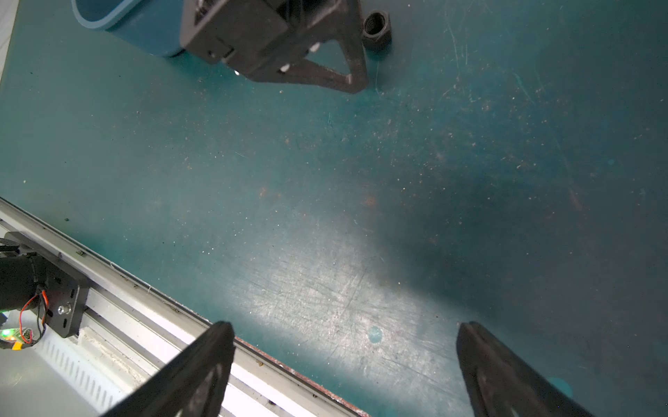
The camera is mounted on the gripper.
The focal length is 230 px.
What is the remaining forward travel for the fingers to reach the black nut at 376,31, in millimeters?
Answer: 175 mm.
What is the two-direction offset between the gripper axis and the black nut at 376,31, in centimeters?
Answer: Right by 3.0 cm, then up by 12.2 cm.
